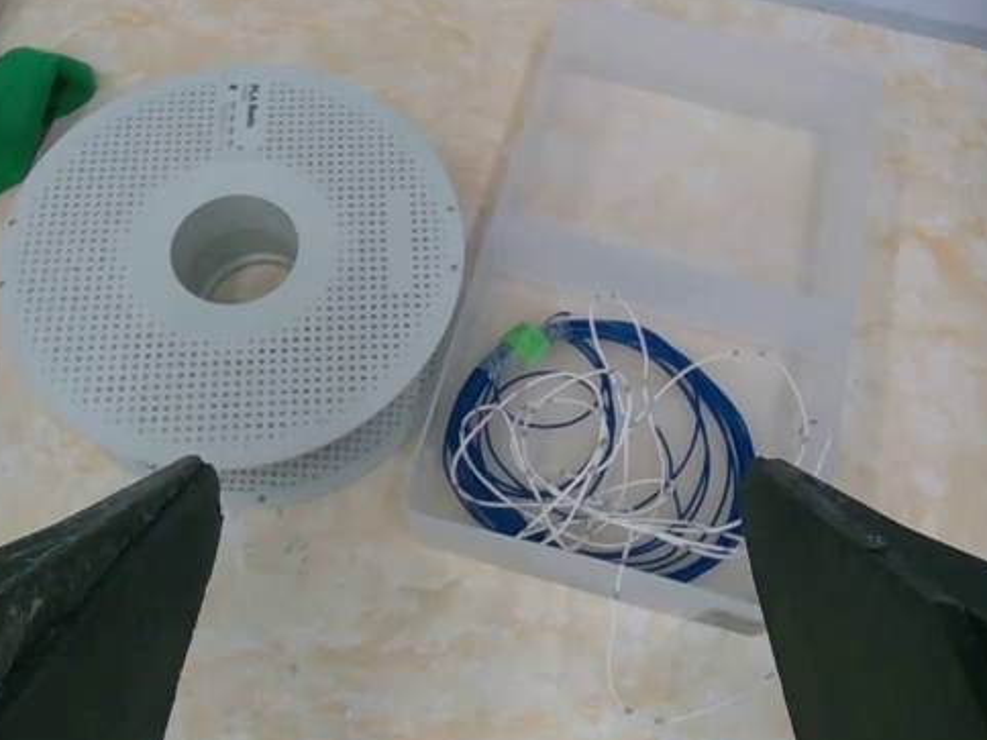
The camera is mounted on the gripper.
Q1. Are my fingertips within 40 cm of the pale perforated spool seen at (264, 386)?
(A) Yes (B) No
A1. (A) Yes

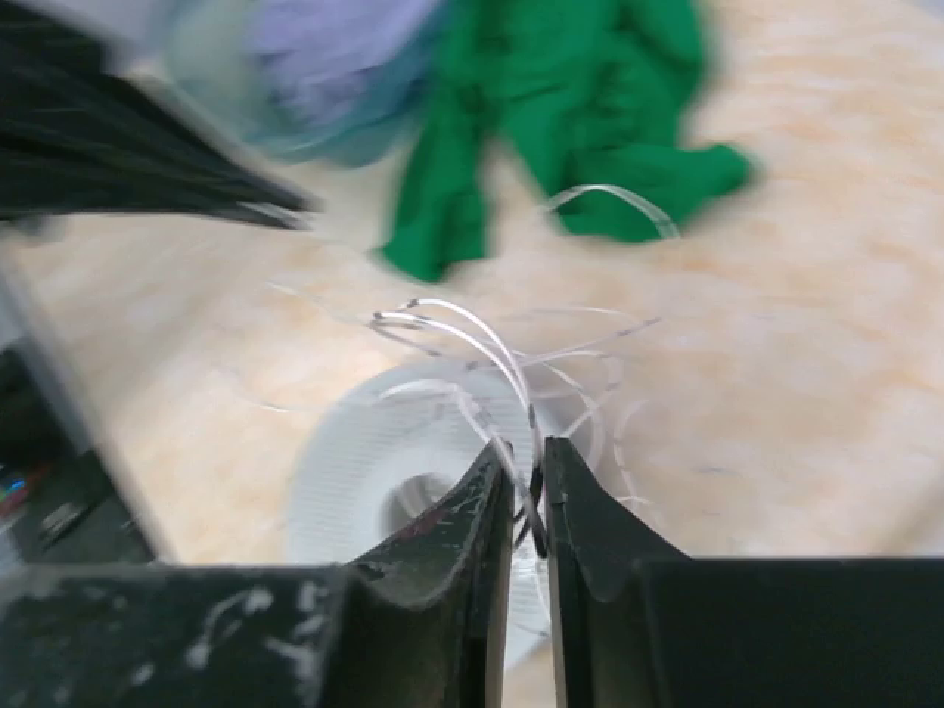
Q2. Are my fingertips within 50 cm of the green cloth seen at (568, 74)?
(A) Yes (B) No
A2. (A) Yes

